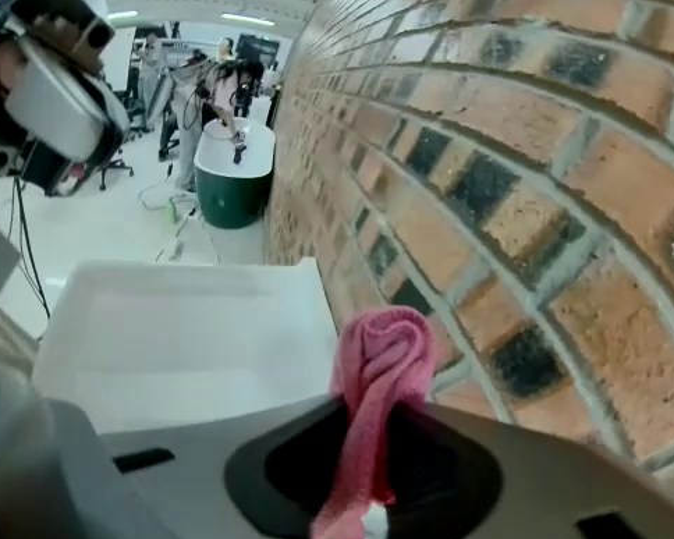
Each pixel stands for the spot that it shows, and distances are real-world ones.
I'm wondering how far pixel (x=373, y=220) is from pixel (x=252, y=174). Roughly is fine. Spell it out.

One hundred fifty-five centimetres.

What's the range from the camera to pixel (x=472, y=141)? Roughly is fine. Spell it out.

Fourteen centimetres.

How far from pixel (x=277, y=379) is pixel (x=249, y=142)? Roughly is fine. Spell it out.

Two hundred thirteen centimetres.

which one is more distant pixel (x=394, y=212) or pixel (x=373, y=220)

Pixel (x=373, y=220).

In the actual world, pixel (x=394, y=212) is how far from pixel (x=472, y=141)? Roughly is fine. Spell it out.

Eleven centimetres.

